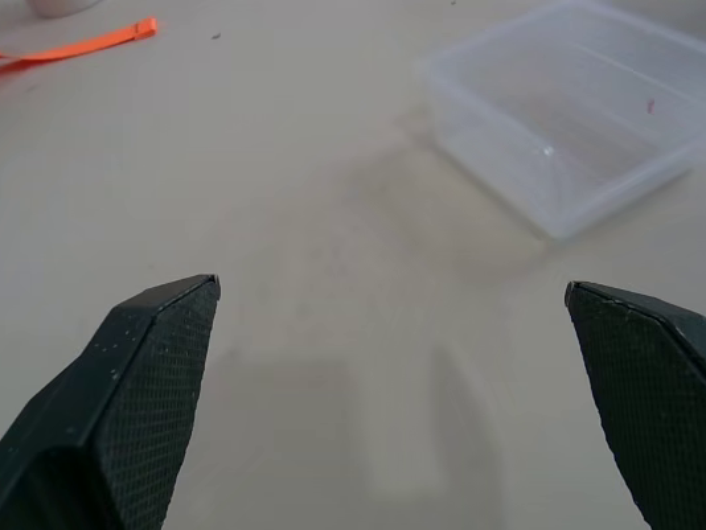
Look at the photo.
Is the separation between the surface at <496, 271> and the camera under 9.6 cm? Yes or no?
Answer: no
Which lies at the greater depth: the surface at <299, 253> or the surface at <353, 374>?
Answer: surface at <299, 253>
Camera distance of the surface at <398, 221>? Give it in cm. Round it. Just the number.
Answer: 25
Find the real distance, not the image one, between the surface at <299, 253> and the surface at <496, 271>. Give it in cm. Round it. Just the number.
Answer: 9
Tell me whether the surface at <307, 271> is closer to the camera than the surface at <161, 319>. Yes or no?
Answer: no
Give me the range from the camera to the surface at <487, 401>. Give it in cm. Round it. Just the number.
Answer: 18
